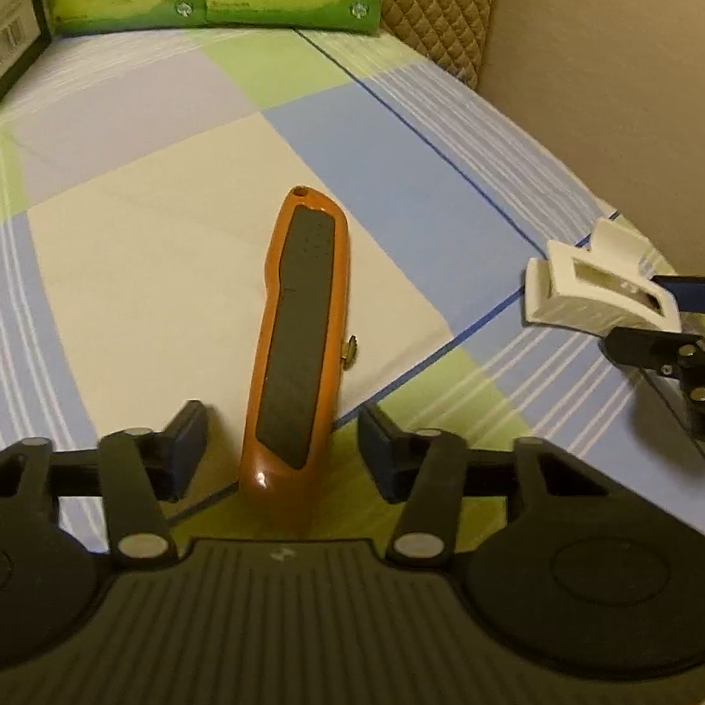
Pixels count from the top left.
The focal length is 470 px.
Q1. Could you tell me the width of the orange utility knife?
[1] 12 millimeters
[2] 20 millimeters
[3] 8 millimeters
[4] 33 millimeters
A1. 4

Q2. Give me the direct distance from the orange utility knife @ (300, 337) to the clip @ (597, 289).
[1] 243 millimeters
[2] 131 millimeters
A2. 2

